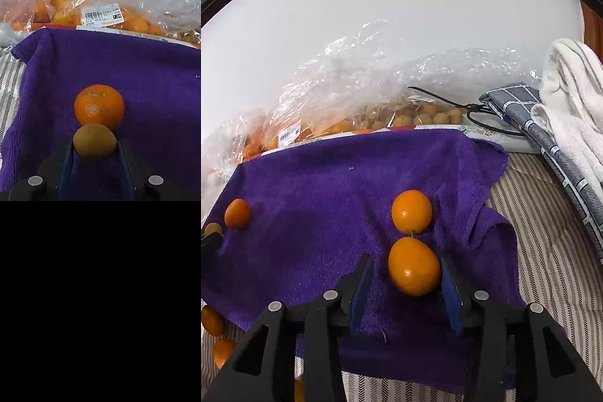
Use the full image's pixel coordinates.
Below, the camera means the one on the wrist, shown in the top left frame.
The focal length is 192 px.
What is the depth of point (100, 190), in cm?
12.7
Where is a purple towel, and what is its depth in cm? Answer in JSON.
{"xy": [175, 91], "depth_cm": 21.2}
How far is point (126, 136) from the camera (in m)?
0.162
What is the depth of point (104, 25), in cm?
25.5
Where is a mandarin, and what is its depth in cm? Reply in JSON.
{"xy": [99, 106], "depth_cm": 14.5}
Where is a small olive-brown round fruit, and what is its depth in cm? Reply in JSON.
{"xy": [94, 142], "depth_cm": 11.1}
